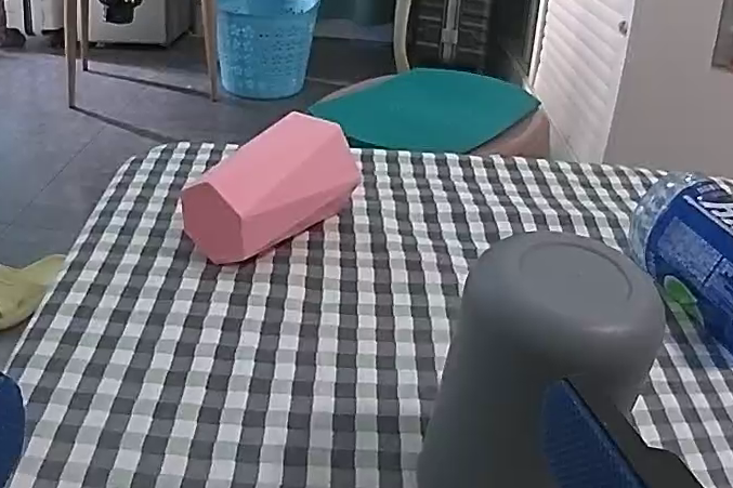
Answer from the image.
Operator: The teal stool at (426, 108) needs to end up where the pink faceted box at (269, 189) is; how far left/right, up/down and forward/back should it go by the camera's axes?
Robot: 172 millimeters left, 96 millimeters down, 386 millimeters back
Operator: Given a 100 millimeters finger opening, is the pink faceted box at (269, 189) narrow enough? Reply YES or NO.
Robot: YES
